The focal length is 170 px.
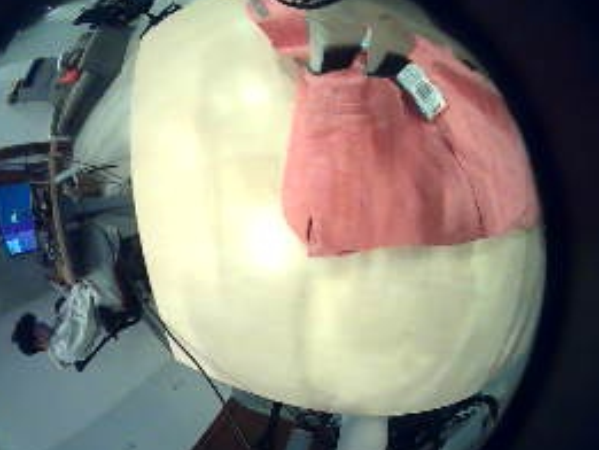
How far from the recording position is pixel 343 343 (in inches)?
6.76

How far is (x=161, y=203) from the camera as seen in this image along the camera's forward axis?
7.37 inches

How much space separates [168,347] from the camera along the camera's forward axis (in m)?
1.213

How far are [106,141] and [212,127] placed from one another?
244.8cm

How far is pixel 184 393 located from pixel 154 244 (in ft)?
5.607

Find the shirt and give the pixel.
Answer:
[395, 157]

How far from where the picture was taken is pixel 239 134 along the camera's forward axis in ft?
0.527

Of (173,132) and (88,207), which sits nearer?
(173,132)

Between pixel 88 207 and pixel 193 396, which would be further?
pixel 193 396

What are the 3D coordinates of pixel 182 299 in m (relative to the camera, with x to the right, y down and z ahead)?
(-0.174, 0.114, 0.203)

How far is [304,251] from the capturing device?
16.6cm

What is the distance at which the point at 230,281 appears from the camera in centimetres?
18.3

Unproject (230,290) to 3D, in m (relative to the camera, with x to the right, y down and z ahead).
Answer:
(-0.080, 0.079, 0.185)

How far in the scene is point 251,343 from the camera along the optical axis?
7.51 inches

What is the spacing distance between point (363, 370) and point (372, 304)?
3.97 inches

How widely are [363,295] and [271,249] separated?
10.2 cm

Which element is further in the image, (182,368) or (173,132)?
(182,368)

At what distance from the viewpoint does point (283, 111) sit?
15.2 cm
